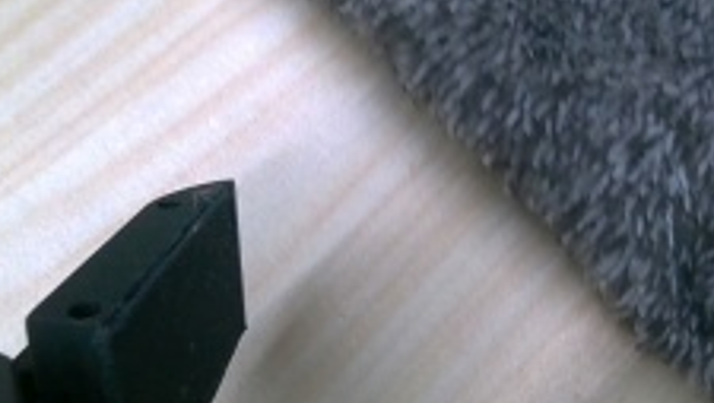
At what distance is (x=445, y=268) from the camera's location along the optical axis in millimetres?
116

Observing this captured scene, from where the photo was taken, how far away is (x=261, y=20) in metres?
0.134

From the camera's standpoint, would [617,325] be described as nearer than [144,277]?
No

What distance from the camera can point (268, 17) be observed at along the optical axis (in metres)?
0.134

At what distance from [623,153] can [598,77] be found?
0.040 feet

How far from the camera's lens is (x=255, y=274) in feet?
0.391

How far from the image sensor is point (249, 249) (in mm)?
120

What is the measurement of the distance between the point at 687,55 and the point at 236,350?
0.085 meters

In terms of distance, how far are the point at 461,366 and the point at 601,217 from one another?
3.5 centimetres

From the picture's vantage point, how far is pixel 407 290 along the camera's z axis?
0.115 m

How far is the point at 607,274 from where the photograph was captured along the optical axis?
9.6 cm

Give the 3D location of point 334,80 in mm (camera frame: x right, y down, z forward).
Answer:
(-4, -22, 128)

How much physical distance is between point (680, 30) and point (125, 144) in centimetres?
9.7

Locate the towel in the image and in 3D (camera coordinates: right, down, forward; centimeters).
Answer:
[712, 1], at (5.6, -3.2, 10.3)

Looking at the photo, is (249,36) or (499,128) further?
(249,36)

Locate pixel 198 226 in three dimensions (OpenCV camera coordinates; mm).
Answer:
(-19, 3, 85)

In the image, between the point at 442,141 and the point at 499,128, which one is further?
the point at 442,141

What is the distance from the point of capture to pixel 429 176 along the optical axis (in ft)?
0.396
